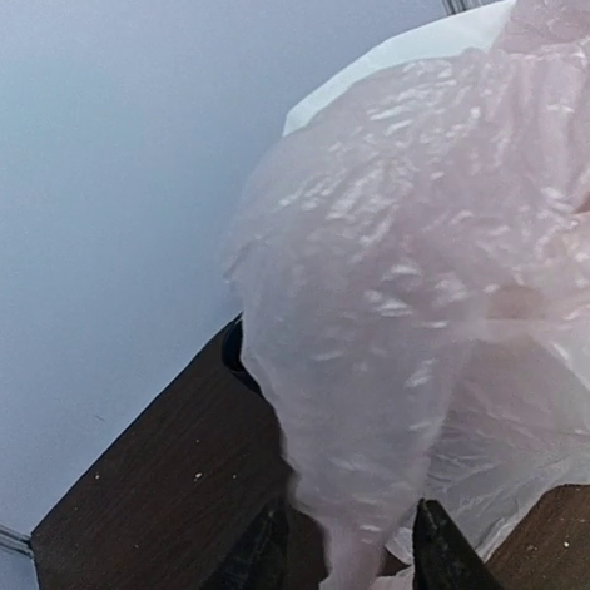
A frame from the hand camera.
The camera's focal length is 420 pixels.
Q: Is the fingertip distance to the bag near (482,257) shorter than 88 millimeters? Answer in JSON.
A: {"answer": true}
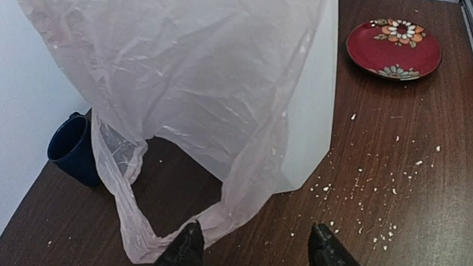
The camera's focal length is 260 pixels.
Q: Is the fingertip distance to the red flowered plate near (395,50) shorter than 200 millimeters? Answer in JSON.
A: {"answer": false}
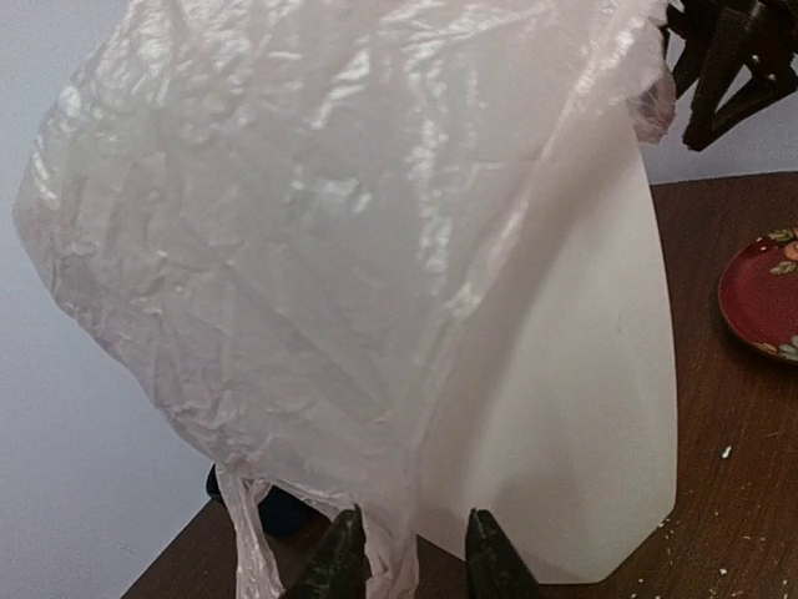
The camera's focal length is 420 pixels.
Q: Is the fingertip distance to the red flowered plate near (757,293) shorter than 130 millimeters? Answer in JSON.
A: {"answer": false}
